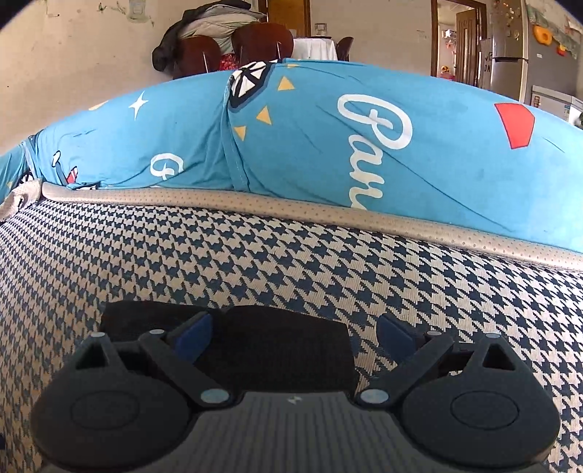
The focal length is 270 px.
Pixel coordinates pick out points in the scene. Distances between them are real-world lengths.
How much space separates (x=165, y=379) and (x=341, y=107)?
0.953ft

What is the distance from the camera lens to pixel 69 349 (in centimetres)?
17.5

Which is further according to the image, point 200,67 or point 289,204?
point 200,67

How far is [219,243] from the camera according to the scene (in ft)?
0.89

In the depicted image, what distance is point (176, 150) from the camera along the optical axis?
34.0 centimetres

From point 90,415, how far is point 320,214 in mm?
272

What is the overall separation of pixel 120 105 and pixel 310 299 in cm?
45.4

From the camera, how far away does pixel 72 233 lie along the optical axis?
1.042ft

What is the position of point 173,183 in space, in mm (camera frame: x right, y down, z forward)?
(-176, -101, 361)

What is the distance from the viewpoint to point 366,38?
9.022ft

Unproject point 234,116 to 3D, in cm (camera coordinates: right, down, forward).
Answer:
(-7.2, -16.6, 29.6)

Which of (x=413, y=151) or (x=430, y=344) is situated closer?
(x=430, y=344)

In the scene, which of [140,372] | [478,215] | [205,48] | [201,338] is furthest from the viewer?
[205,48]

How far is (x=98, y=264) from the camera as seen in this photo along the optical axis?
0.26m

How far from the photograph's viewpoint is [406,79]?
235mm

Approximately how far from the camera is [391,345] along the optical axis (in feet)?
0.36

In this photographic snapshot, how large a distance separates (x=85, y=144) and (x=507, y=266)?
71.5 centimetres

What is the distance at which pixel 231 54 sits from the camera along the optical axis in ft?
4.17

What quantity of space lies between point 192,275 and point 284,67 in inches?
10.24

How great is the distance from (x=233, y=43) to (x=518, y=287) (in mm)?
1703

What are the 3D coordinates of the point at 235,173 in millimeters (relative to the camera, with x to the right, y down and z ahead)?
(-72, -98, 322)

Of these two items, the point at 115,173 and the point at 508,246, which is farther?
the point at 115,173

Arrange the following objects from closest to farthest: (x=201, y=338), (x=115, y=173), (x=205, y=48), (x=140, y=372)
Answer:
1. (x=140, y=372)
2. (x=201, y=338)
3. (x=115, y=173)
4. (x=205, y=48)
